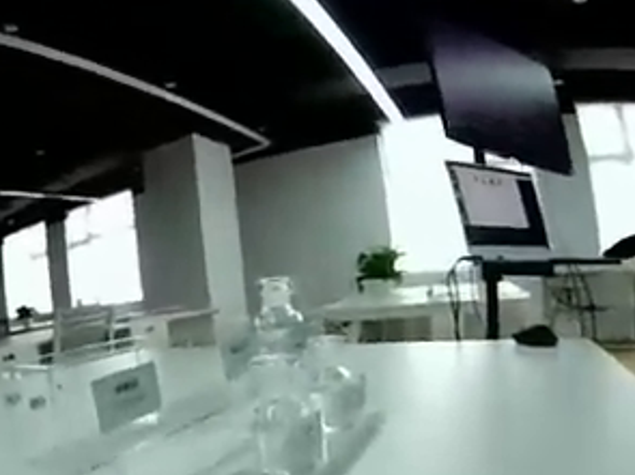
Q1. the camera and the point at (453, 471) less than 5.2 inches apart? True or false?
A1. False

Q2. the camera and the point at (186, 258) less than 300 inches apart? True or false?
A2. True

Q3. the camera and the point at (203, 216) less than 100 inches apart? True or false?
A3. False

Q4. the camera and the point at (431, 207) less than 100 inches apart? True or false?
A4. False

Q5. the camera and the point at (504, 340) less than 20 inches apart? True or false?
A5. False

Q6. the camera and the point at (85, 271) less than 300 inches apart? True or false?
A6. True

